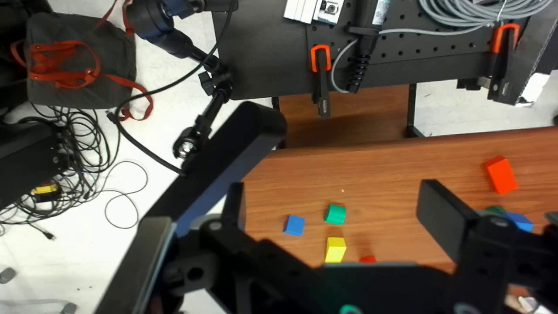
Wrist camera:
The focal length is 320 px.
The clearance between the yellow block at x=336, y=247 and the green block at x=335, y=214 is 37 mm.
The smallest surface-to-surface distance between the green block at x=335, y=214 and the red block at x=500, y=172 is 237 mm.
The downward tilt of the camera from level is 67 deg.
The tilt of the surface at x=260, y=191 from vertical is 90 deg.
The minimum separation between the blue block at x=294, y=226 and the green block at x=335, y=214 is 38 mm.
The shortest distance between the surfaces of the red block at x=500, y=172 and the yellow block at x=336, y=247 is 265 mm.
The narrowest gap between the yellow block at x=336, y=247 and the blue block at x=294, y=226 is 50 mm.
